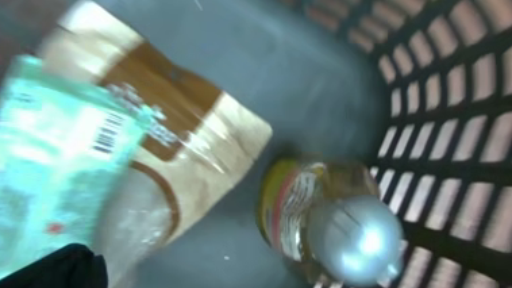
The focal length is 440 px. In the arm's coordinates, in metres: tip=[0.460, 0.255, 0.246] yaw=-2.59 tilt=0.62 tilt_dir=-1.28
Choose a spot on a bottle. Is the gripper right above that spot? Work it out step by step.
Bottle: pixel (326, 222)
Going straight down, the gripper lands at: (242, 205)
Error right in the image ≈ 0.021 m
Error up in the image ≈ 0.004 m
Image right, in the arm's axes = (cos(yaw), sin(yaw)) = (cos(-2.59), sin(-2.59)) = (-0.852, -0.524)
Image up, in the arm's axes = (-sin(yaw), cos(yaw)) = (0.524, -0.852)
Move = error right * image right + error up * image up = 0.021 * (-0.852, -0.524) + 0.004 * (0.524, -0.852) = (-0.016, -0.014) m
Goal = tip + move = (0.460, 0.255) + (-0.016, -0.014) = (0.444, 0.241) m
Length of the move = sqrt((-0.016)^2 + (-0.014)^2) = 0.021 m
Lined up (within 0.02 m)? 0.021 >= 0.02, so no
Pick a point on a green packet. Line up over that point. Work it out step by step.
Green packet: pixel (62, 134)
Going straight down, the gripper lands at: (242, 205)
Error right in the image ≈ -0.105 m
Error up in the image ≈ 0.043 m
Image right, in the arm's axes = (cos(yaw), sin(yaw)) = (cos(-2.59), sin(-2.59)) = (-0.852, -0.524)
Image up, in the arm's axes = (-sin(yaw), cos(yaw)) = (0.524, -0.852)
Move = error right * image right + error up * image up = -0.105 * (-0.852, -0.524) + 0.043 * (0.524, -0.852) = (0.112, 0.018) m
Goal = tip + move = (0.460, 0.255) + (0.112, 0.018) = (0.572, 0.273) m
Length of the move = sqrt(0.112^2 + 0.018^2) = 0.113 m
Lined up already (within 0.02 m)? 0.113 >= 0.02, so no
